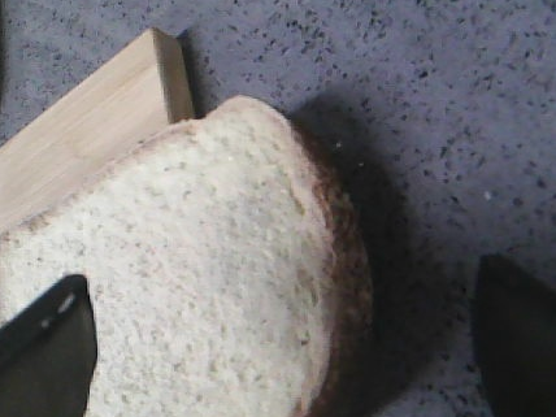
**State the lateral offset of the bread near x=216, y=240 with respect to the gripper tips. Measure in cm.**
left: 2.0 cm

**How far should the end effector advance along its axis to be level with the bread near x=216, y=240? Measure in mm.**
around 59 mm

